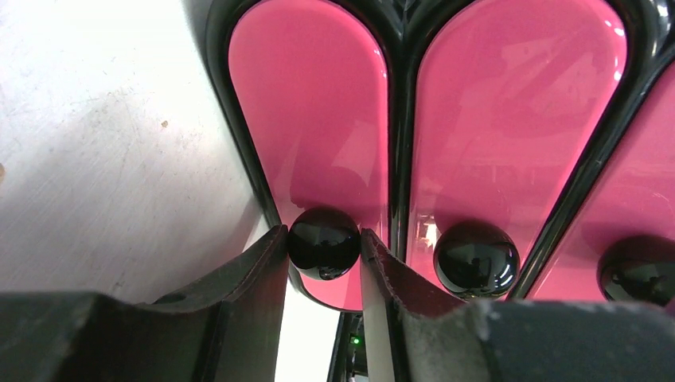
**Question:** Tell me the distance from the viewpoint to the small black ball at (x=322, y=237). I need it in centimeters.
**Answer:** Close to 13.5 centimeters.

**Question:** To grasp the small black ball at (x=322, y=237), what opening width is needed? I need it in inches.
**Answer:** Close to 1.2 inches.

